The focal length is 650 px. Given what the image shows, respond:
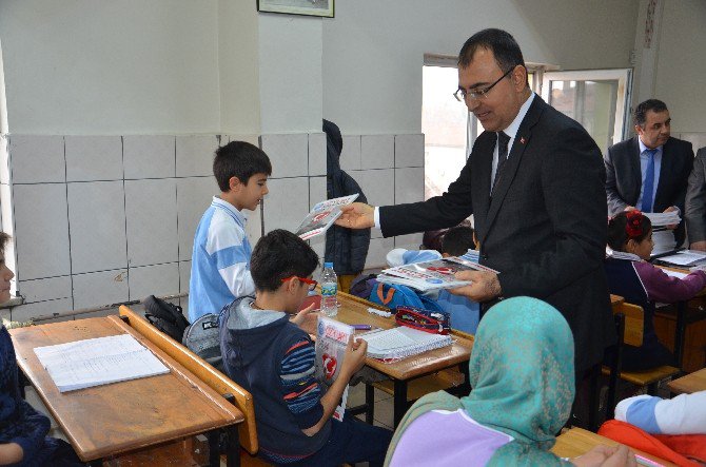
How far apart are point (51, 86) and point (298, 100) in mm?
1411

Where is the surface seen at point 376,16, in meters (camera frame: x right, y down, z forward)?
(0.18, -1.62, 4.82)

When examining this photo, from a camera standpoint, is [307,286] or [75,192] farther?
[75,192]

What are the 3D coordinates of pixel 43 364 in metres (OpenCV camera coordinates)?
(-1.08, 0.46, 2.26)

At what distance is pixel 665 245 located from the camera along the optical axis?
4.66m

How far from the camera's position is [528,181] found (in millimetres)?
2105

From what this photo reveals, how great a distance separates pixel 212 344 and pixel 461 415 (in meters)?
1.45

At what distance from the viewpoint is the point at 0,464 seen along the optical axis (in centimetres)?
177

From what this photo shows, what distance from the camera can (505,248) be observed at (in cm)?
220

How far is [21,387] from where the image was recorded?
8.07 feet

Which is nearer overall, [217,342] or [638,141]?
[217,342]

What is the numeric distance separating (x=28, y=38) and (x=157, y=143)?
0.89m

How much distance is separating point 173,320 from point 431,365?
117 centimetres

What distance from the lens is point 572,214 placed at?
201 cm

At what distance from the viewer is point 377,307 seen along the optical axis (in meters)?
3.16

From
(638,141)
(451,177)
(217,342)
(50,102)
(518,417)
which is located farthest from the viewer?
(451,177)

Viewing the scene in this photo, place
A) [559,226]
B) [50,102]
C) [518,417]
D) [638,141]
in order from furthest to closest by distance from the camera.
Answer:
[638,141] > [50,102] > [559,226] > [518,417]

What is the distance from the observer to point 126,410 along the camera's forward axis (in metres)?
1.91

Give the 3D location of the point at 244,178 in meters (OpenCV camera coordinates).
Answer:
(-0.51, -0.26, 3.05)

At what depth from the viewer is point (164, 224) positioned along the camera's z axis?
13.3ft

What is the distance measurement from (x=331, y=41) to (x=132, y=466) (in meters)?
3.26

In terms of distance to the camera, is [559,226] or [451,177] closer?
[559,226]

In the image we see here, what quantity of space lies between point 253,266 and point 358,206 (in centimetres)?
73
